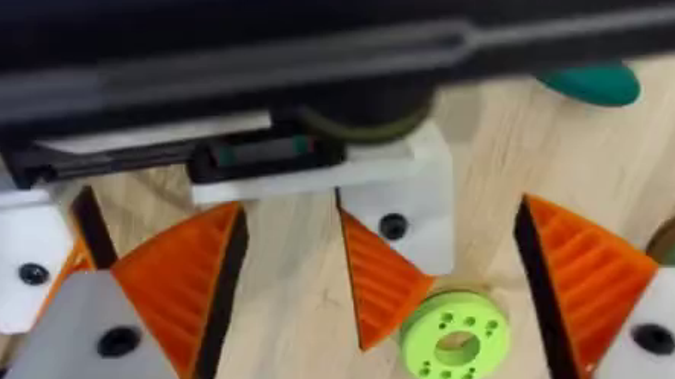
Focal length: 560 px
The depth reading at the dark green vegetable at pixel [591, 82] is 0.341 m.
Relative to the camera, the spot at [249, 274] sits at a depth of 0.424 m.
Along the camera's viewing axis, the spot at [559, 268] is 0.142 m out.
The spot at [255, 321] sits 0.444 m from the camera.
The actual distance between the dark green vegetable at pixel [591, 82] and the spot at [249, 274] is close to 0.274 m.
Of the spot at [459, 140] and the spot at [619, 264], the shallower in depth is the spot at [619, 264].
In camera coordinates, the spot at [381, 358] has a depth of 0.469 m.
